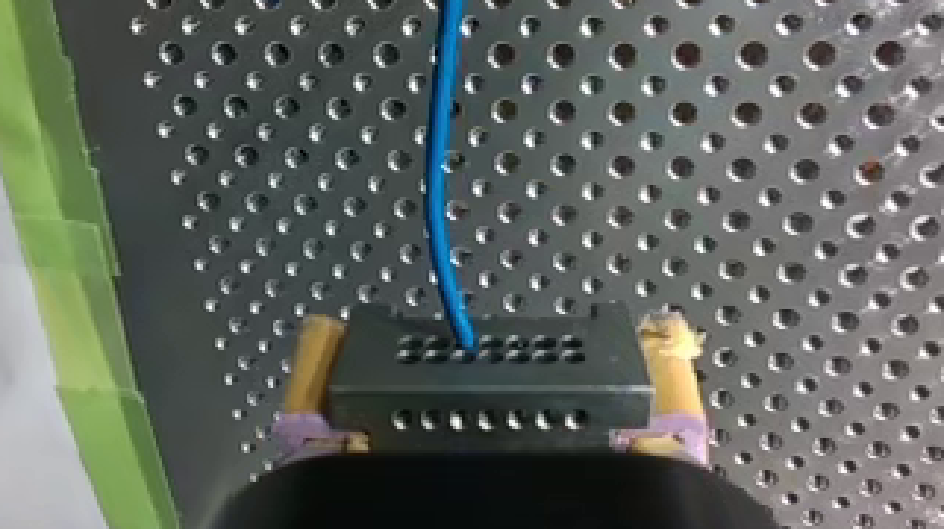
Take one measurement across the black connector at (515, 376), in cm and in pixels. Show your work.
Physical size: about 4.1 cm
Endpoints: (327, 379), (645, 375)
Size in the image = sqrt((645 - 327)^2 + (379 - 375)^2) = 318 px
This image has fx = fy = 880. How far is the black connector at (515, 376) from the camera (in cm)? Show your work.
Distance from the camera = focal length * physical size / size in the image = 880 * 4.1 / 318 = 11.3 cm
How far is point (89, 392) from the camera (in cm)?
41.3
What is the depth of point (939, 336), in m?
0.316
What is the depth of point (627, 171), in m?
0.310
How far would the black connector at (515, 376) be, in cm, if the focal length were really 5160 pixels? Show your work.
Distance from the camera = focal length * physical size / size in the image = 5160 * 4.1 / 318 = 66.5 cm
